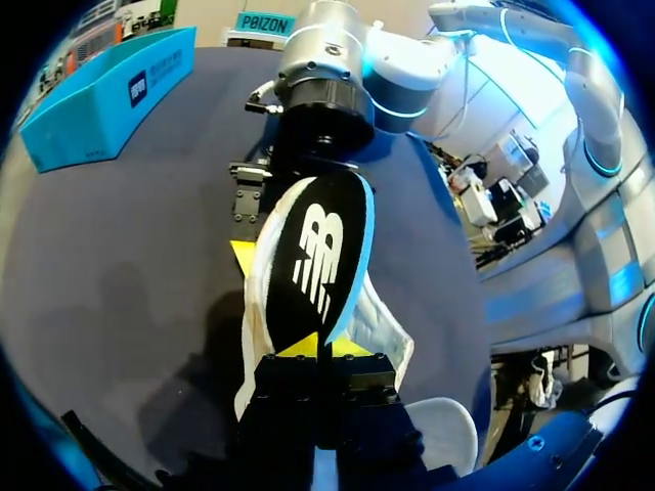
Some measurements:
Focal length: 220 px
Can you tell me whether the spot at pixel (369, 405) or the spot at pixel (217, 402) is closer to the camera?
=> spot at pixel (369, 405)
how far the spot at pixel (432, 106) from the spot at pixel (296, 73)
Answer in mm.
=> 2313
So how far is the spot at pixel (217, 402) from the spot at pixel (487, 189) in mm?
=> 2717
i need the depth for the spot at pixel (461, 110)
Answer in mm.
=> 1617
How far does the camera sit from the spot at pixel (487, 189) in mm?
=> 1873
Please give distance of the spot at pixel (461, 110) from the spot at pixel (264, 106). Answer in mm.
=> 2493
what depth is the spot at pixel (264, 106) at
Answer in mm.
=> 168
